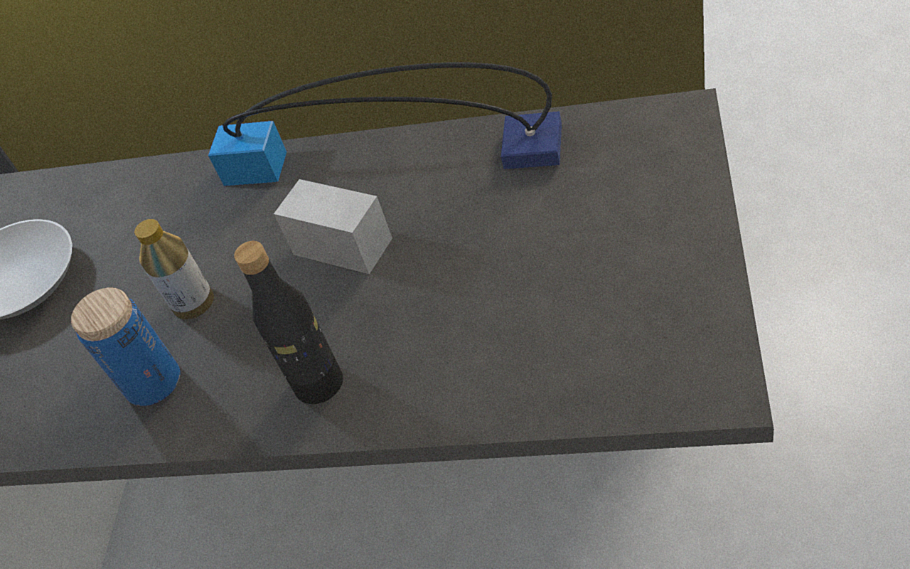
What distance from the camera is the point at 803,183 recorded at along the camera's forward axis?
2350 millimetres

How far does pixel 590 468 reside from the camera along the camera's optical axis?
1.994 meters

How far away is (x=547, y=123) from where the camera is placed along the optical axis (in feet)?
4.440

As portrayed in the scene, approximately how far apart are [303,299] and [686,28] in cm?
86.6

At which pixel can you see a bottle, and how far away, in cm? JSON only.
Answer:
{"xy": [289, 328], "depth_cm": 106.5}

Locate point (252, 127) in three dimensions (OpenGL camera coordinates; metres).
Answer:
(-0.282, 0.218, -1.416)

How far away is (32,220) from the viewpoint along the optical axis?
1418mm

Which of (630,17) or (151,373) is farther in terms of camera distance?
(630,17)

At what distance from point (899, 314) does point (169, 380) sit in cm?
151.9

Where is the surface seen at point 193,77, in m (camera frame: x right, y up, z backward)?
(-0.449, 0.355, -1.748)

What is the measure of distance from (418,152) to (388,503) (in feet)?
2.901

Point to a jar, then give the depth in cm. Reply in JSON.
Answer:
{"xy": [125, 346], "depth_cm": 113.1}

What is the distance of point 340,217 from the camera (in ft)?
4.074

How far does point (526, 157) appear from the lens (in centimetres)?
132.9

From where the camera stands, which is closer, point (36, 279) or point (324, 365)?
point (324, 365)

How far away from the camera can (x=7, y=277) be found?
140.8 centimetres

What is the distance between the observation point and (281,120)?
181.4 cm

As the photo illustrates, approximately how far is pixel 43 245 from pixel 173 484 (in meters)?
0.889

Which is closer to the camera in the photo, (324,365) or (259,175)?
(324,365)
